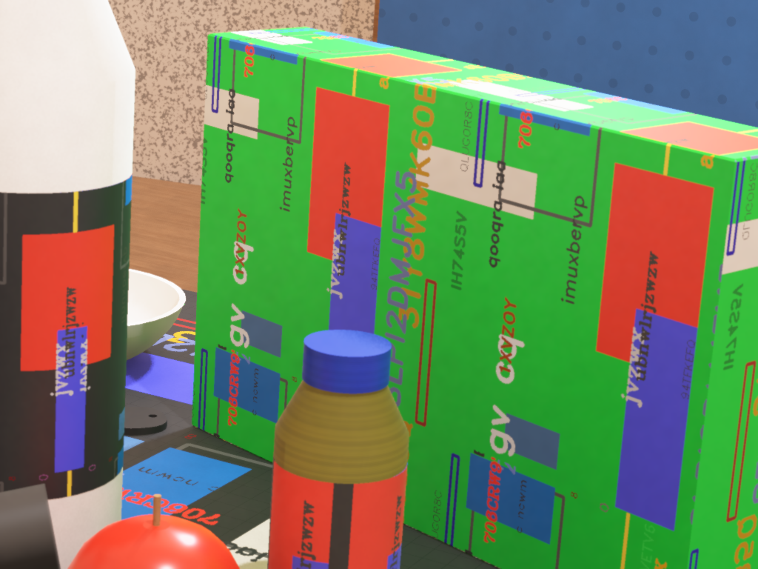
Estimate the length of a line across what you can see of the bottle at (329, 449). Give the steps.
Physical size ~ 4.6 cm
Edge pixels: (274, 447), (407, 454)
Size in pixels = sqrt((407 - 274)**2 + (454 - 447)**2) = 133 px
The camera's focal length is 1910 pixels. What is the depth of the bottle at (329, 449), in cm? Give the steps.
Depth = focal length * physical size / size in pixels = 1910 * 4.6 / 133 = 66.1 cm
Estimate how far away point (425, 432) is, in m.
0.751
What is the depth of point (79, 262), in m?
0.649
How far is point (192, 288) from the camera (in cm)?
350.5
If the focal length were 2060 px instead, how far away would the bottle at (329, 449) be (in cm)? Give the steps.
Depth = focal length * physical size / size in pixels = 2060 * 4.6 / 133 = 71.2 cm
